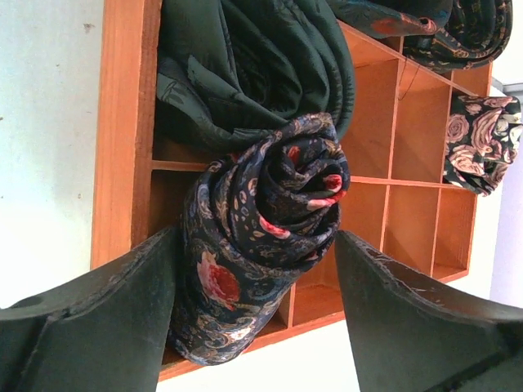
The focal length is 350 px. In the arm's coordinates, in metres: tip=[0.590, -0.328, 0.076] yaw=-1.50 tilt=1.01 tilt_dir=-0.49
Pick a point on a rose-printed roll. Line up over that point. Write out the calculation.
Rose-printed roll: at (482, 139)
Spot straight below the gripper: (185, 222)
Error right in the picture ~ 0.221 m
Error up in the picture ~ 0.052 m
Picture right, in the arm's axes = (cos(yaw), sin(yaw)) = (cos(-1.50), sin(-1.50)) = (0.071, -0.997)
Picture up, in the arm's axes = (-sin(yaw), cos(yaw)) = (0.997, 0.071)
Move = error right * picture right + error up * picture up = 0.221 * (0.071, -0.997) + 0.052 * (0.997, 0.071) = (0.068, -0.217) m
Goal = tip + move = (0.590, -0.328) + (0.068, -0.217) = (0.658, -0.545) m
Distance to move = sqrt(0.068**2 + (-0.217)**2) = 0.227 m
Lined up before moving (within 0.02 m)? 0.227 >= 0.02, so no
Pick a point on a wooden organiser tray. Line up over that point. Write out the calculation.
Wooden organiser tray: at (124, 122)
Spot straight below the gripper: (185, 222)
Error right in the picture ~ -0.045 m
Error up in the picture ~ 0.047 m
Picture right, in the arm's axes = (cos(yaw), sin(yaw)) = (cos(-1.50), sin(-1.50)) = (0.071, -0.997)
Picture up, in the arm's axes = (-sin(yaw), cos(yaw)) = (0.997, 0.071)
Move = error right * picture right + error up * picture up = -0.045 * (0.071, -0.997) + 0.047 * (0.997, 0.071) = (0.044, 0.048) m
Goal = tip + move = (0.590, -0.328) + (0.044, 0.048) = (0.634, -0.280) m
Distance to move = sqrt(0.044**2 + 0.048**2) = 0.065 m
Lined up before moving (within 0.02 m)? 0.065 >= 0.02, so no
